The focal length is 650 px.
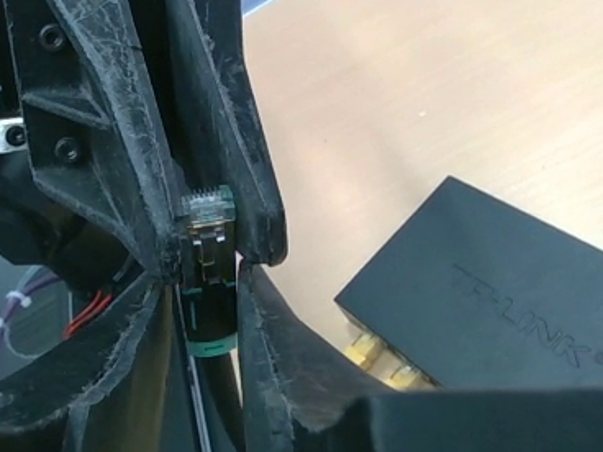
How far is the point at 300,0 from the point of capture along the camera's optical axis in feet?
1.92

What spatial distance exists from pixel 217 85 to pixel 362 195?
306 mm

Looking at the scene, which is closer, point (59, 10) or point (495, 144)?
point (59, 10)

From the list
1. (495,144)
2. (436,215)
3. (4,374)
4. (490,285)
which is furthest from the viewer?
(4,374)

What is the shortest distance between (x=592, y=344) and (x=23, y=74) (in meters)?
0.26

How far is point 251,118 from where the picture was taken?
0.417ft

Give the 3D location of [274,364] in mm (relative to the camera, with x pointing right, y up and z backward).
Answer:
(-4, -18, -88)

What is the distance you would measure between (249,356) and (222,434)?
29.8 centimetres

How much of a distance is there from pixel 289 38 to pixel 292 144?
0.422 feet

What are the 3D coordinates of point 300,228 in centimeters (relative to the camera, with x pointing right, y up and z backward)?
(-0.1, -0.1, -43.5)

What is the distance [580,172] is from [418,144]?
10.0 cm

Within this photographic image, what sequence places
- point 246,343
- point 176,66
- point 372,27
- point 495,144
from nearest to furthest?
point 246,343 → point 176,66 → point 495,144 → point 372,27

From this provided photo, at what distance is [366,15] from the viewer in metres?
0.53

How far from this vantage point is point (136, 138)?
4.75 inches

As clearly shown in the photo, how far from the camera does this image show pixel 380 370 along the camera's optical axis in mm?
352

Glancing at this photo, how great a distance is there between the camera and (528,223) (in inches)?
13.52

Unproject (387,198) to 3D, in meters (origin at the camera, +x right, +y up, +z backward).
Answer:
(0.053, 0.017, -0.419)

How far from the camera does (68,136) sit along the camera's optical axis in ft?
0.54

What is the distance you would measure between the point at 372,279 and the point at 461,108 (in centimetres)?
14.6

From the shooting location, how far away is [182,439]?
0.38 metres

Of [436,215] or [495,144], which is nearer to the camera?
[436,215]

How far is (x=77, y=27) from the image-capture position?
125 millimetres

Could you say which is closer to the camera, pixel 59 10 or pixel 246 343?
pixel 246 343
